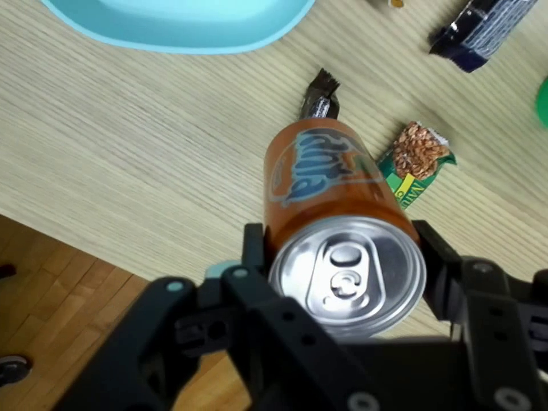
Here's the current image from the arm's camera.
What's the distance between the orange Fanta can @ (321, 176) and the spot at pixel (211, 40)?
I'd say 15.7 cm.
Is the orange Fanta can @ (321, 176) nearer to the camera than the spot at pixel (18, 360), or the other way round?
The orange Fanta can @ (321, 176) is closer to the camera.
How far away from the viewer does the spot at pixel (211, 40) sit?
26.7 cm from the camera.
